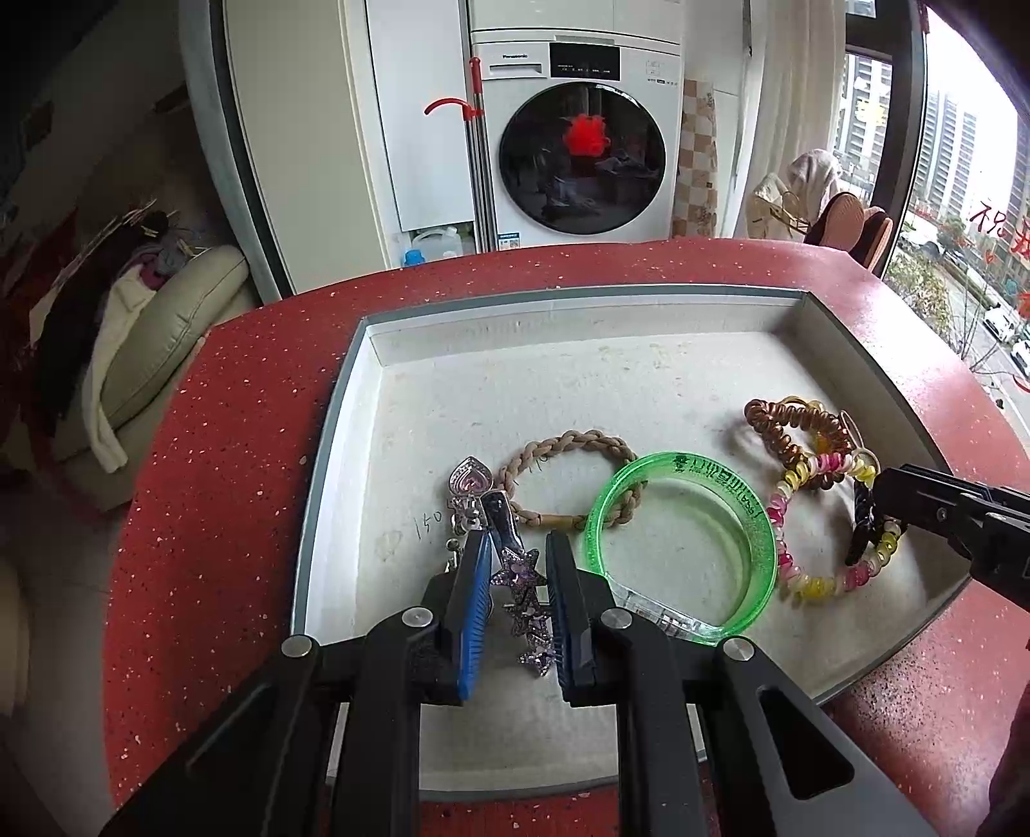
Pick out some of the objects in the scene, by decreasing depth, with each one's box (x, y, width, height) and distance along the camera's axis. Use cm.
- white shallow box: [292, 285, 676, 511], 20.5 cm
- brown braided bracelet: [497, 429, 149, 101], 16.7 cm
- silver heart charm: [448, 456, 45, 41], 16.2 cm
- brown braided bracelet: [744, 397, 110, 92], 15.5 cm
- green plastic bangle: [585, 452, 192, 193], 14.4 cm
- colorful beaded bracelet: [766, 448, 137, 153], 13.4 cm

